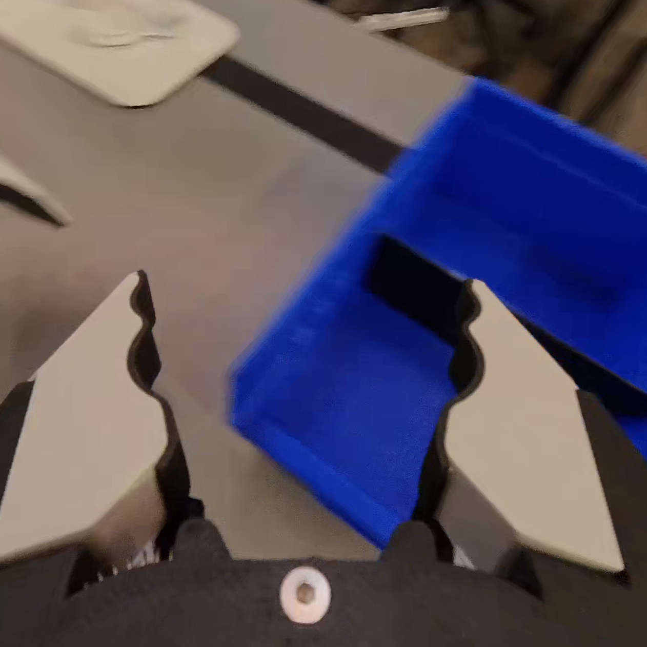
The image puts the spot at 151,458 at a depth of 7 cm.
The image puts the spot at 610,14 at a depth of 144 cm.
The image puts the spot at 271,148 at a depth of 38 cm.
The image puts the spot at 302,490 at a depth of 27 cm.
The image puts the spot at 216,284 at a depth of 32 cm.
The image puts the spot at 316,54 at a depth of 45 cm.
